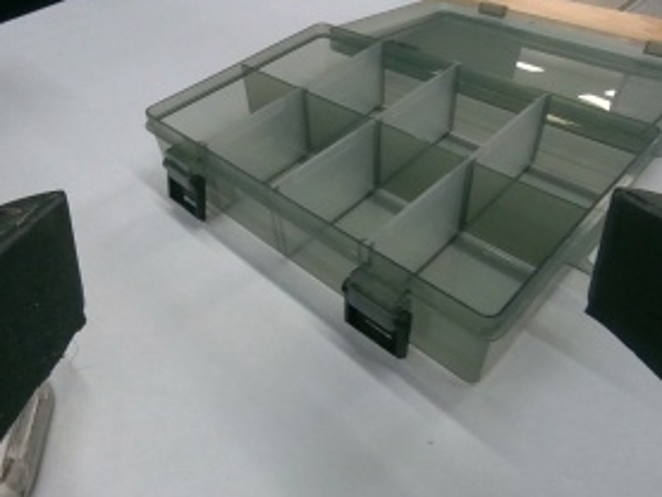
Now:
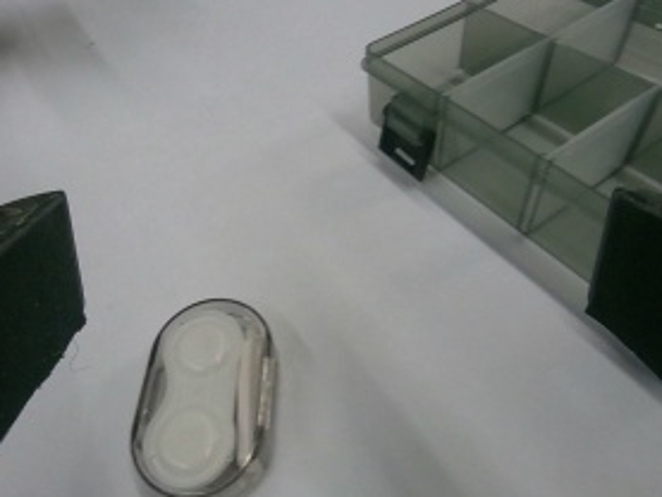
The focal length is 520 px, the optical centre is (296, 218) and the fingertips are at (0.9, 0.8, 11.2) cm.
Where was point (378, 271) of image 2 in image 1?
[158, 304]
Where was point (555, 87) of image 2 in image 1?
[318, 128]
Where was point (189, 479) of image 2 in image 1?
out of view
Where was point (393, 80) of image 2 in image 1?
[169, 137]
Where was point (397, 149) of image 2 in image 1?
[184, 196]
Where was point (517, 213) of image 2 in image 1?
[276, 239]
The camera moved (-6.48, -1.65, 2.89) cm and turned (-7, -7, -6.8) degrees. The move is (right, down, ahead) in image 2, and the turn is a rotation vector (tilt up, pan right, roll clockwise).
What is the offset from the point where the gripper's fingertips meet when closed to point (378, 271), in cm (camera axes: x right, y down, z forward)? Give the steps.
Match in image 1: (158, 304)
Lens distortion: small
Corrected for the turn = (158, 304) rotated by (7, 7, 6.8) degrees = (220, 226)
Disparity in x = 220 - 378 = -158 px
Pixels from centre = 220 - 296 = -76 px
Depth = (focal length * move right - pixels from centre * move ahead) / disparity = (520 * (-6.48) - (-76) * 2.89) / (-158) = (-3369.6 - (-219.64)) / (-158) = -3149.96 / (-158) = 19.9 cm
Right of the camera = (x - centre x) * depth / focal length = (378 - 296) * 19.9 / 520 = 3.1 cm
Down from the camera = (y - centre y) * depth / focal length = (271 - 218) * 19.9 / 520 = 2.0 cm
Offset = (right, down, depth) - fingertips = (3.1, 2.0, 19.9) - (0.9, 0.8, 11.2) = (2.2, 1.2, 8.7) cm
If I closed now, would that point be between the fingertips? no
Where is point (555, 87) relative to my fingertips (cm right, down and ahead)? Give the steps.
Match in image 1: (318, 128)
Lens distortion: small
Corrected for the turn = (318, 128) rotated by (7, 7, 6.8) degrees = (399, 66)
Disparity in x = 399 - 555 = -156 px
Pixels from centre = 399 - 296 = 103 px
Depth = (focal length * move right - pixels from centre * move ahead) / disparity = (520 * (-6.48) - 103 * 2.89) / (-156) = (-3369.6 - 297.67) / (-156) = -3667.27 / (-156) = 23.5 cm
Right of the camera = (x - centre x) * depth / focal length = (555 - 296) * 23.5 / 520 = 11.7 cm
Down from the camera = (y - centre y) * depth / focal length = (87 - 218) * 23.5 / 520 = -5.9 cm
Offset = (right, down, depth) - fingertips = (11.7, -5.9, 23.5) - (0.9, 0.8, 11.2) = (10.8, -6.7, 12.3) cm
If I closed now, would that point be between the fingertips? no
